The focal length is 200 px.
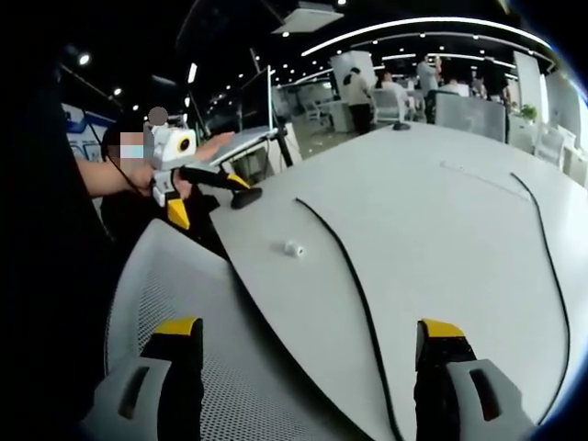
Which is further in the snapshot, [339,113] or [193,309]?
[339,113]

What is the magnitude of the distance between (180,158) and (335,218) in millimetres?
307

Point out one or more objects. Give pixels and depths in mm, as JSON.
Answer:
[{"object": "chair seat", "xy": [185, 304], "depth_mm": 203}]

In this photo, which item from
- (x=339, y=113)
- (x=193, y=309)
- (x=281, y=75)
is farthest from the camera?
(x=281, y=75)

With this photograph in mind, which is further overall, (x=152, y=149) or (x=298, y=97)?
(x=298, y=97)

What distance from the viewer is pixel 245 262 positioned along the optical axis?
0.343 metres

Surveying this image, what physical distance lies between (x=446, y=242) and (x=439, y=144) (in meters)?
0.559

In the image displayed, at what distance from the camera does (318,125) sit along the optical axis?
4.508 m

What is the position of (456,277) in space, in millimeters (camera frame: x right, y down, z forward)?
(210, 67, 199)

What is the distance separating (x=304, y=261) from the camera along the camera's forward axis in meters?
0.308

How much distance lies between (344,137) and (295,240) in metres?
3.733

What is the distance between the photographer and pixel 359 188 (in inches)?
17.31

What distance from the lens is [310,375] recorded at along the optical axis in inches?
6.55

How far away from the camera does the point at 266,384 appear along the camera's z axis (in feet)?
0.534

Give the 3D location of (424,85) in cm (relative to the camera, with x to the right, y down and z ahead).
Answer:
(230.4, -268.4, 236.1)

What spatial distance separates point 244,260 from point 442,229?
36.0 centimetres

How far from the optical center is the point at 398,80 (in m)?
2.436

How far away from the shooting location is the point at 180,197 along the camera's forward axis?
0.829 ft
